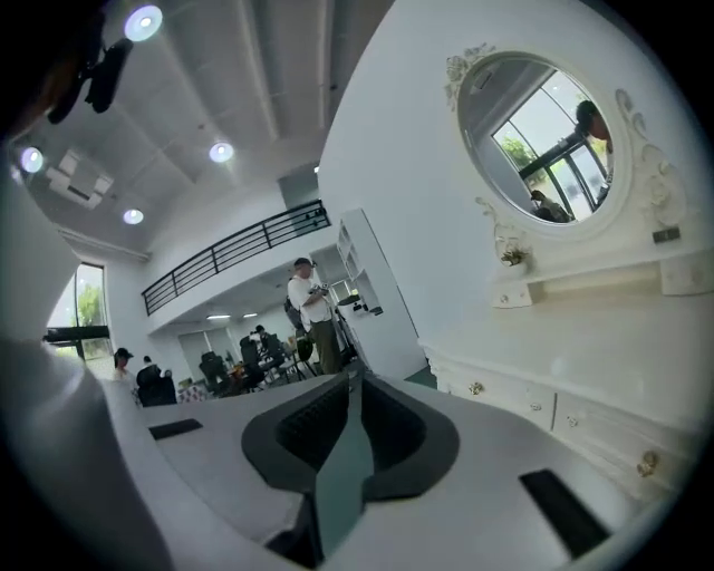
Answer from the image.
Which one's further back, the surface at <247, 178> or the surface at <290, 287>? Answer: I think the surface at <247, 178>.
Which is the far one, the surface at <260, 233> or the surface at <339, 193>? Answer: The surface at <260, 233> is further.
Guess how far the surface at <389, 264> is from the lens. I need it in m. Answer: It's roughly 1.73 metres from the lens.
